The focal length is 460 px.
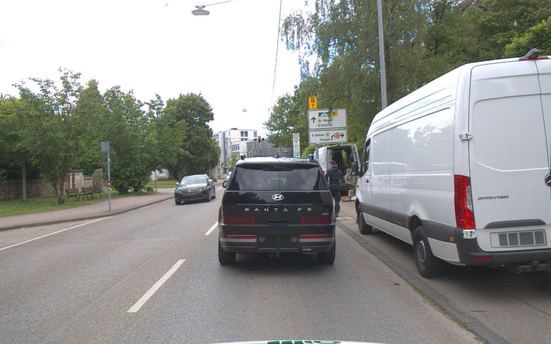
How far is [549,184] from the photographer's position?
16.3 feet

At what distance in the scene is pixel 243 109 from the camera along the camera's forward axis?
168 ft

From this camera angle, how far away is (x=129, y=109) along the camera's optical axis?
33330mm

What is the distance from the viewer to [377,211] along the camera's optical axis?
9.23m

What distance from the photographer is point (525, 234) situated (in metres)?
5.02

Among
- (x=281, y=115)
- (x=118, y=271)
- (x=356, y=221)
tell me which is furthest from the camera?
(x=281, y=115)

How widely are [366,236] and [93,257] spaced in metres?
5.67

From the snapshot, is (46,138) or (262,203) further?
(46,138)

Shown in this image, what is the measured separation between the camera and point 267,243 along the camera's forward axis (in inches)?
268

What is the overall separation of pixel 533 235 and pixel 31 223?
1578 centimetres

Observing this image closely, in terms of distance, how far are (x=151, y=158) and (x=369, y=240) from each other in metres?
31.4

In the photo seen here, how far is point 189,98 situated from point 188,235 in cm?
5181

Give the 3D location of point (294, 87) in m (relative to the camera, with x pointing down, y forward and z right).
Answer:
(-10.96, 64.79, 2.08)

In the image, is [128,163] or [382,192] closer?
[382,192]

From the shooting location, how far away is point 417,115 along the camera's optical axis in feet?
22.3

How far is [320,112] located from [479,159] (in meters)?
19.2

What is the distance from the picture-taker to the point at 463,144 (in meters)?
5.14

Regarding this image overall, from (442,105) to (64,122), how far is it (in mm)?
20731

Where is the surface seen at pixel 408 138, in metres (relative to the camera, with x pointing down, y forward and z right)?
(-0.44, 7.00, 1.94)

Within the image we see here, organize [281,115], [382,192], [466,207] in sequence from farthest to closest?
[281,115] > [382,192] > [466,207]

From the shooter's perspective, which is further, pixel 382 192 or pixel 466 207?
pixel 382 192

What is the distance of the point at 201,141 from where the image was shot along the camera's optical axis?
59152 mm

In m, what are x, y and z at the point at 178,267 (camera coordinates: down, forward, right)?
(1.47, 7.26, -1.60)
